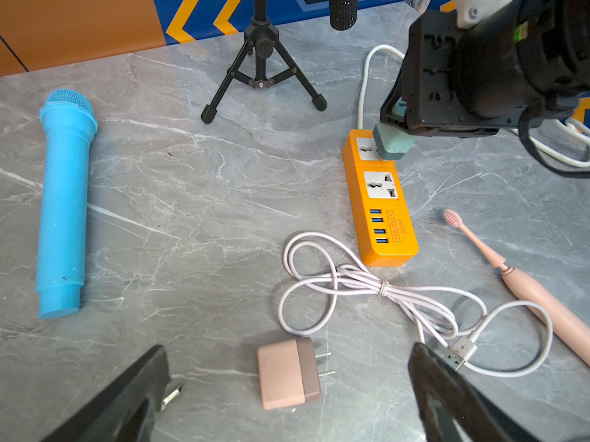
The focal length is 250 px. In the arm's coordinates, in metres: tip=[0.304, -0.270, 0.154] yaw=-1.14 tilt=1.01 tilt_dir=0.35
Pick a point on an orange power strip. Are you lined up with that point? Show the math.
Orange power strip: at (368, 253)
Going straight down, the gripper lands at: (272, 365)
Gap right in the picture ≈ 0.094 m
Gap up in the picture ≈ 0.092 m
Picture right, in the arm's axes = (cos(yaw), sin(yaw)) = (cos(-1.14), sin(-1.14)) = (0.418, -0.909)
Picture up, in the arm's axes = (-sin(yaw), cos(yaw)) = (0.909, 0.418)
Move = gap right · picture right + gap up · picture up = 0.094 · (0.418, -0.909) + 0.092 · (0.909, 0.418) = (0.123, -0.047) m
Goal = tip + move = (0.304, -0.270) + (0.123, -0.047) = (0.427, -0.317) m
Distance to move = √(0.123² + (-0.047)²) = 0.132 m
Lined up (within 0.02 m)? 0.132 ≥ 0.02, so no
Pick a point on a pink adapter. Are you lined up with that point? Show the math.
Pink adapter: at (288, 372)
Going straight down, the gripper lands at: (272, 365)
Gap right in the picture ≈ 0.012 m
Gap up in the picture ≈ -0.005 m
Picture right, in the arm's axes = (cos(yaw), sin(yaw)) = (cos(-1.14), sin(-1.14)) = (0.418, -0.909)
Picture up, in the arm's axes = (-sin(yaw), cos(yaw)) = (0.909, 0.418)
Move = gap right · picture right + gap up · picture up = 0.012 · (0.418, -0.909) + (-0.005) · (0.909, 0.418) = (0.000, -0.013) m
Goal = tip + move = (0.304, -0.270) + (0.000, -0.013) = (0.304, -0.283) m
Distance to move = √(0.000² + (-0.013)²) = 0.013 m
Lined up (within 0.02 m)? 0.013 < 0.02, so yes
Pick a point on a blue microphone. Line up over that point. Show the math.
Blue microphone: at (63, 199)
Going straight down, the gripper lands at: (272, 365)
Gap right in the picture ≈ -0.199 m
Gap up in the picture ≈ 0.127 m
Picture right, in the arm's axes = (cos(yaw), sin(yaw)) = (cos(-1.14), sin(-1.14)) = (0.418, -0.909)
Picture up, in the arm's axes = (-sin(yaw), cos(yaw)) = (0.909, 0.418)
Move = gap right · picture right + gap up · picture up = -0.199 · (0.418, -0.909) + 0.127 · (0.909, 0.418) = (0.032, 0.234) m
Goal = tip + move = (0.304, -0.270) + (0.032, 0.234) = (0.336, -0.036) m
Distance to move = √(0.032² + 0.234²) = 0.236 m
Lined up already (within 0.02 m)? 0.236 ≥ 0.02, so no
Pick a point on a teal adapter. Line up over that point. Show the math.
Teal adapter: at (392, 143)
Going straight down, the gripper lands at: (272, 365)
Gap right in the picture ≈ 0.112 m
Gap up in the picture ≈ 0.182 m
Picture right, in the arm's axes = (cos(yaw), sin(yaw)) = (cos(-1.14), sin(-1.14)) = (0.418, -0.909)
Picture up, in the arm's axes = (-sin(yaw), cos(yaw)) = (0.909, 0.418)
Move = gap right · picture right + gap up · picture up = 0.112 · (0.418, -0.909) + 0.182 · (0.909, 0.418) = (0.212, -0.026) m
Goal = tip + move = (0.304, -0.270) + (0.212, -0.026) = (0.516, -0.296) m
Distance to move = √(0.212² + (-0.026)²) = 0.214 m
Lined up already (within 0.02 m)? 0.214 ≥ 0.02, so no
